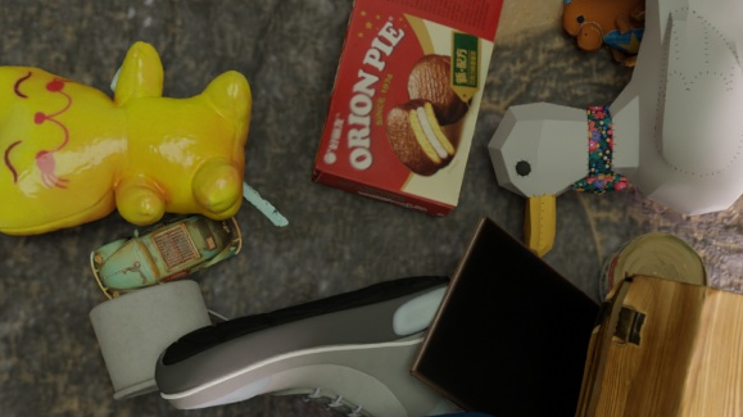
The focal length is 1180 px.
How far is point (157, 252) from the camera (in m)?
0.863
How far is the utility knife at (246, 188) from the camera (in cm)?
91.2
